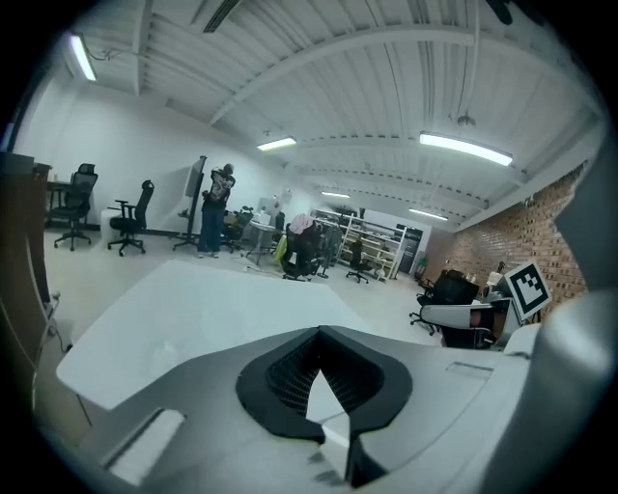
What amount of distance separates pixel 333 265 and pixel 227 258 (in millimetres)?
3185

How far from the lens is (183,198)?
8.371 ft

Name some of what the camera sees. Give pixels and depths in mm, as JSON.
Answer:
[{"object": "person", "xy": [214, 208], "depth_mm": 2267}]

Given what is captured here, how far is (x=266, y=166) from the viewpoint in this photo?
3.85 metres

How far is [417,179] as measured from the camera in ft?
9.11

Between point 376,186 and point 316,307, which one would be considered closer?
point 316,307

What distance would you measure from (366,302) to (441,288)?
145.1 centimetres

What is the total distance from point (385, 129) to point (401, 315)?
10.405ft

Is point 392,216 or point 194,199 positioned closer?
point 194,199

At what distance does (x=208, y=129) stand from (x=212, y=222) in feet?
7.56

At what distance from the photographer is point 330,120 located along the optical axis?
197.1 cm

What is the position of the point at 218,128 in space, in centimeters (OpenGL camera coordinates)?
(-219.3, 283.3, -249.6)

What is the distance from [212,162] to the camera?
274.4 centimetres

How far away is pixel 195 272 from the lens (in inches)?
19.17

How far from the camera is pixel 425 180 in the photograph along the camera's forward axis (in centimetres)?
266.5

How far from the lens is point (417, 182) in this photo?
283.2 centimetres

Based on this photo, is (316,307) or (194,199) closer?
(316,307)

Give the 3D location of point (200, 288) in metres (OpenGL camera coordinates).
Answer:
(-0.379, -0.133, -0.416)
